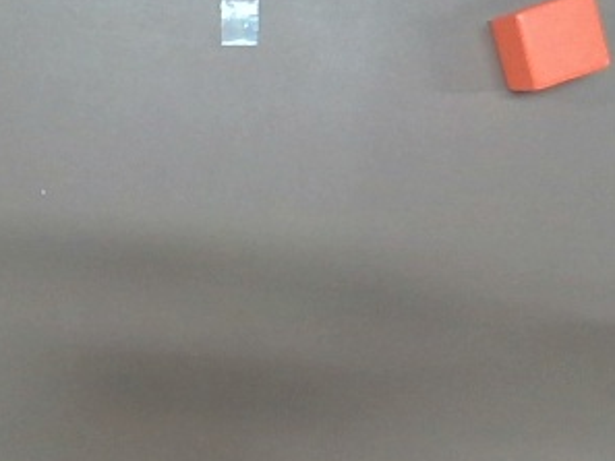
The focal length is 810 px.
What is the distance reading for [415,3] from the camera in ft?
1.75

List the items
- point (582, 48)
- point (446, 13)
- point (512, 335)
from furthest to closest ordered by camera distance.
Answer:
point (512, 335) → point (446, 13) → point (582, 48)

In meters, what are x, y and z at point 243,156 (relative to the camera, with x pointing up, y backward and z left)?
(0.050, -0.538, 0.044)

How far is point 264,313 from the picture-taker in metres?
0.56

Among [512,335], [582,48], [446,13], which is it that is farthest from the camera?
[512,335]

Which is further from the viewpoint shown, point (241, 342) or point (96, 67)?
point (241, 342)

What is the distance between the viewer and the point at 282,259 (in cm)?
55.3

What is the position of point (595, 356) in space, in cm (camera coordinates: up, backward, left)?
(-9.1, -58.9, -20.5)

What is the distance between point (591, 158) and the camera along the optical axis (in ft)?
1.85

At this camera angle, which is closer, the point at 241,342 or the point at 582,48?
the point at 582,48

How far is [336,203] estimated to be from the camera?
550 millimetres

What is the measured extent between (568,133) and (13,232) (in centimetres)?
38.2

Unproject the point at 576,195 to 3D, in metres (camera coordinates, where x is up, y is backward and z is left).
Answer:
(0.024, -0.567, -0.184)

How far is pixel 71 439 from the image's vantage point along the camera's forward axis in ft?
1.83

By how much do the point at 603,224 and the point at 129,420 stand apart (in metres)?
0.36

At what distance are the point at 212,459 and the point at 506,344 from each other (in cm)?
22.6

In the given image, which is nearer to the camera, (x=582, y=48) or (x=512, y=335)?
(x=582, y=48)

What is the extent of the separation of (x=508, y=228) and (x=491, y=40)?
128mm

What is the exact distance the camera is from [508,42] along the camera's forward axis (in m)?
0.52

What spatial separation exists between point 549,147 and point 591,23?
0.09 meters

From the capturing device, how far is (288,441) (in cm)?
57.5

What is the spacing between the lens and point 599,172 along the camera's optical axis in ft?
1.86

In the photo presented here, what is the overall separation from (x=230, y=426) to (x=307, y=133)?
214 millimetres
